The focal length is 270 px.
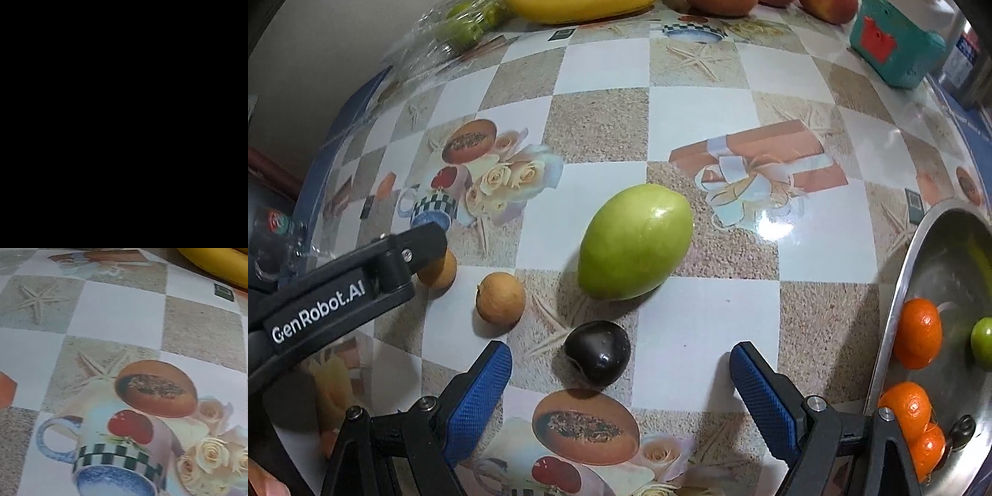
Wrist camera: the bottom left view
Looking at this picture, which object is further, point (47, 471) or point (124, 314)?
point (124, 314)

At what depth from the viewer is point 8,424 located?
0.149 metres

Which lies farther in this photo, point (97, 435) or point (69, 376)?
point (69, 376)

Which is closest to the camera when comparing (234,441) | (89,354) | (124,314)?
(234,441)

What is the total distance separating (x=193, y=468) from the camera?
0.474 ft

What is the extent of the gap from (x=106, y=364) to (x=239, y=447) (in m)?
0.101

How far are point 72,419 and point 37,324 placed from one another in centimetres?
8.3

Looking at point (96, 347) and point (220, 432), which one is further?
point (96, 347)

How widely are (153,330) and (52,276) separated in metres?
0.104

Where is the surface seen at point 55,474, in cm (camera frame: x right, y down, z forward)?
(-3.8, 5.5, 13.6)

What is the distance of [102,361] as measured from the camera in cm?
17.9

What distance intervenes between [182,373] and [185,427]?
0.129 ft

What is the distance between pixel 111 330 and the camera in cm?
19.4

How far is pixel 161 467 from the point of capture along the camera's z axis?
143mm

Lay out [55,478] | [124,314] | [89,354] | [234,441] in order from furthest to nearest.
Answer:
[124,314] > [89,354] > [234,441] > [55,478]

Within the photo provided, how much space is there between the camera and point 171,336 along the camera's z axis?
0.197 metres

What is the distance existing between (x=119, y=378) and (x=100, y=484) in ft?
0.227

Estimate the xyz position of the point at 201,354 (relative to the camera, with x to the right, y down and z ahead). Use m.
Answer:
(0.056, -0.014, 0.191)

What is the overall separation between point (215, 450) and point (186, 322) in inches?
4.00

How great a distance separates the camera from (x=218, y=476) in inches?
5.64

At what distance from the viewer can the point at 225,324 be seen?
0.212 m

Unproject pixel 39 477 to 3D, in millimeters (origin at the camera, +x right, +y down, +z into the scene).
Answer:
(-47, 57, 134)

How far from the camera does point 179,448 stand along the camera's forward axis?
151 millimetres
